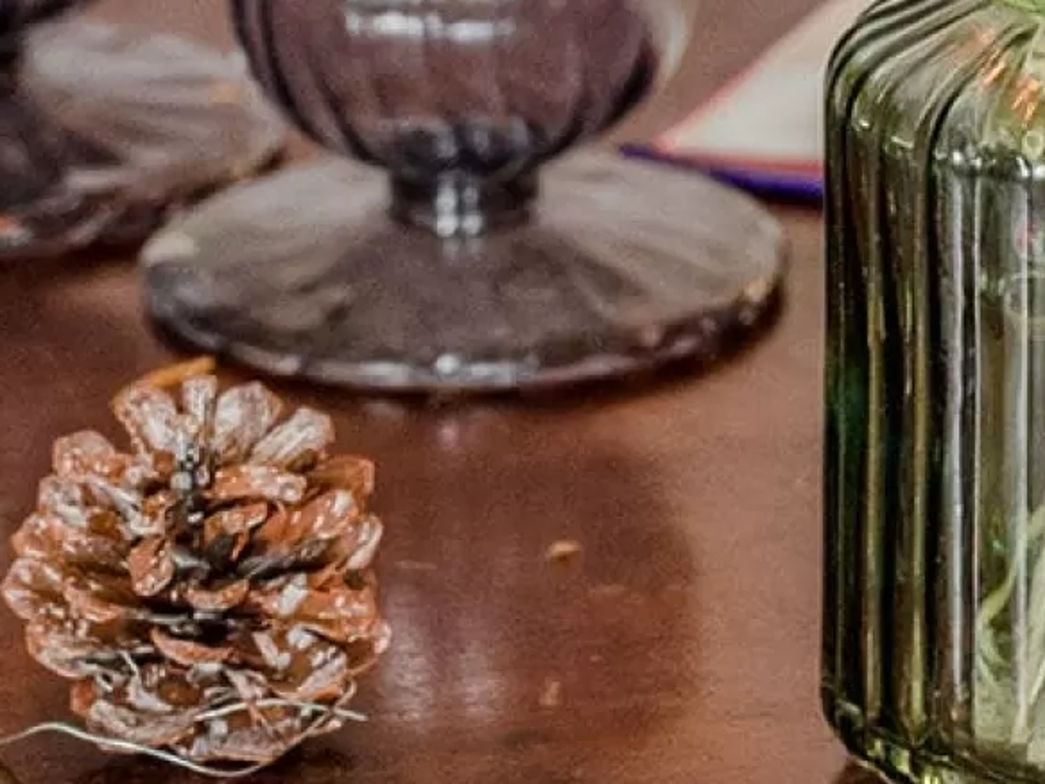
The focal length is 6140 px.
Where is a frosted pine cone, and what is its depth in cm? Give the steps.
Pixel: (203, 571)
Endpoints: (169, 370), (237, 770)
Size in pixels = √((237 - 169)² + (770 - 370)²) = 406 px
Actual size ≈ 4.9 cm
Depth = focal length · actual size / size in pixels = 6140 · 4.9 / 406 = 74.1 cm
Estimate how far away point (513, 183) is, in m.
0.890
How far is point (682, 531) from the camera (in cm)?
81.4
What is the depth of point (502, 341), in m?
0.860
